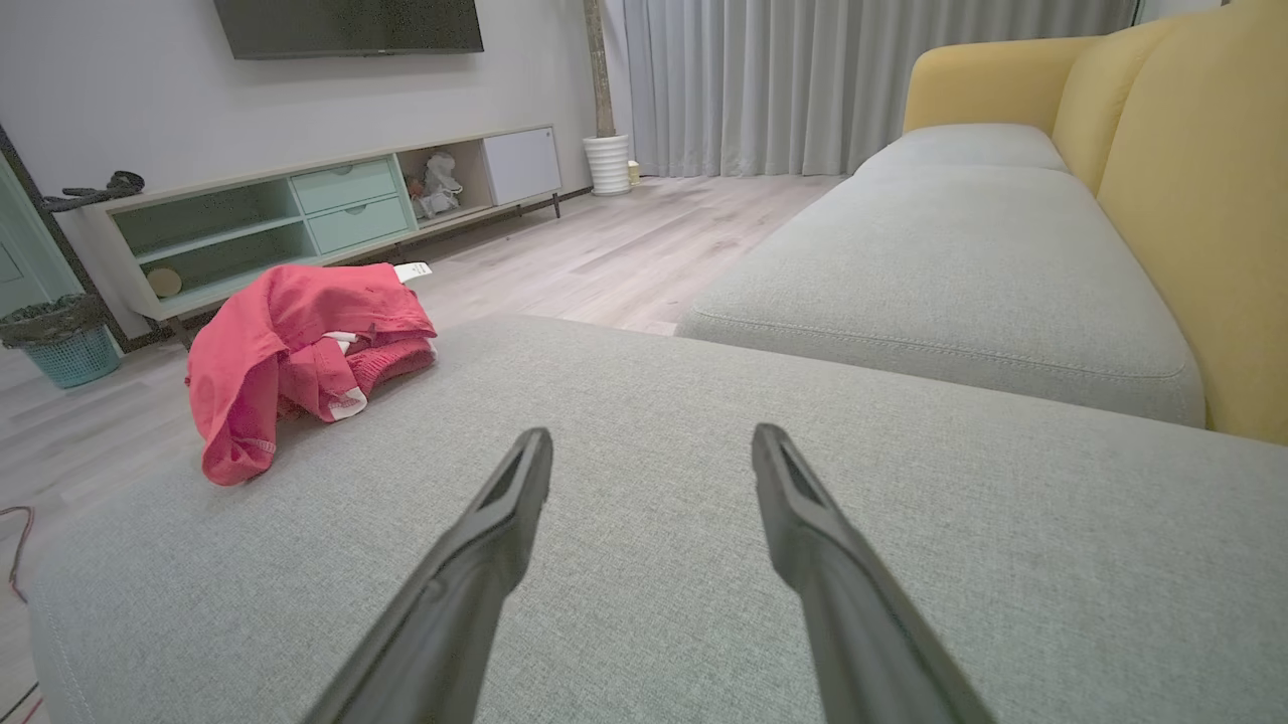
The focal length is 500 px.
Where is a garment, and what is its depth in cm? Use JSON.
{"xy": [298, 353], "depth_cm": 40.5}
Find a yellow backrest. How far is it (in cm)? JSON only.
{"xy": [1186, 202], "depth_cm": 61.4}
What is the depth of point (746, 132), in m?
3.610
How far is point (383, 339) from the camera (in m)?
0.455
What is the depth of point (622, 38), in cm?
372.6
